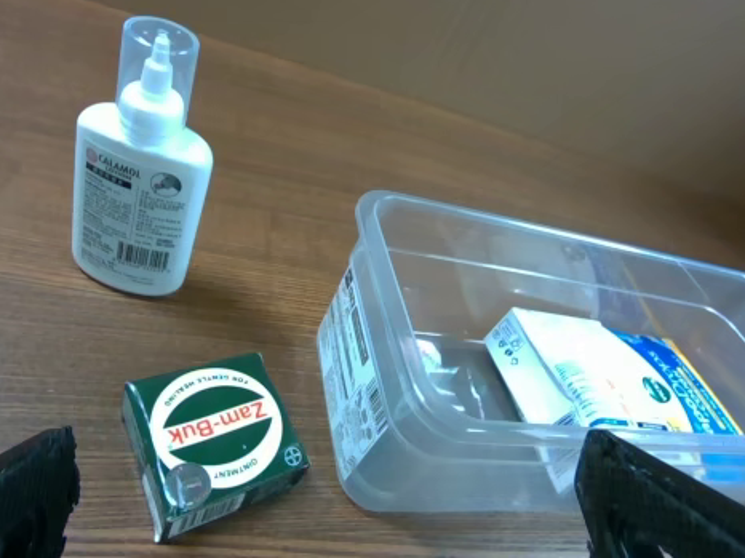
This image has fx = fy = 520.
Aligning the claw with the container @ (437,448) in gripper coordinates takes 4.0 cm to the right and 7.1 cm down.
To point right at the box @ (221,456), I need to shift 4.4 cm to the left and 8.8 cm down.
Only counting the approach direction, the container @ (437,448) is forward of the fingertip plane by 7.3 cm.
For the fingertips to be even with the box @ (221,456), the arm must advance 8.5 cm.
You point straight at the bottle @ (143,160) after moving 8.1 cm to the left and 1.7 cm up.
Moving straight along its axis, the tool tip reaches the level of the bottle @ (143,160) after 15.2 cm.
